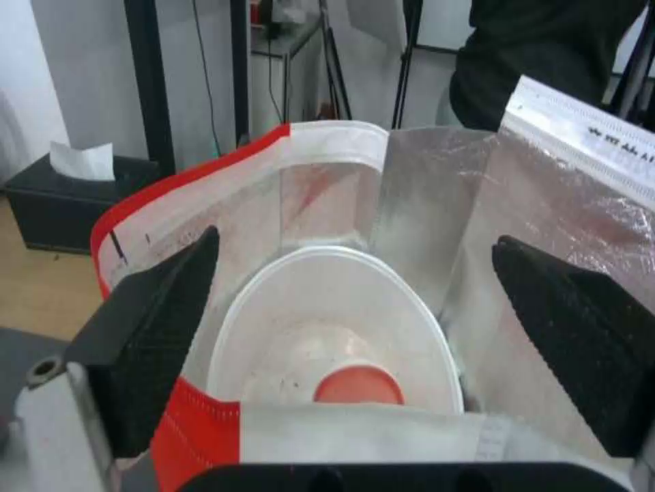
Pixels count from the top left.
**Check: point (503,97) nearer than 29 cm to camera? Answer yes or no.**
no

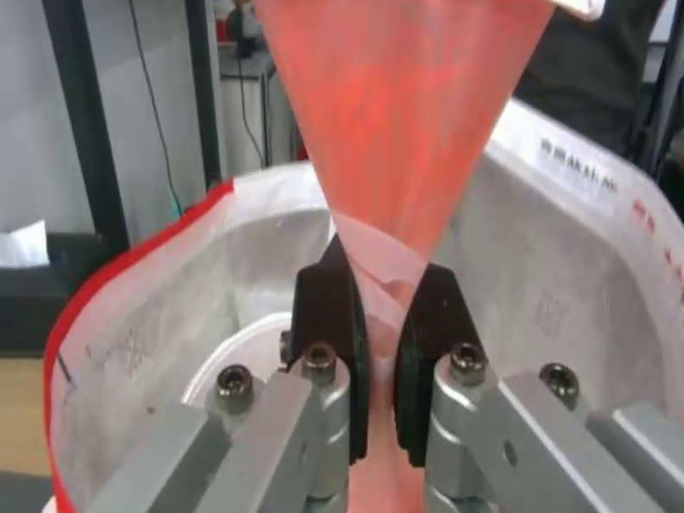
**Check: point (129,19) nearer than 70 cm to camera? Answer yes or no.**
no

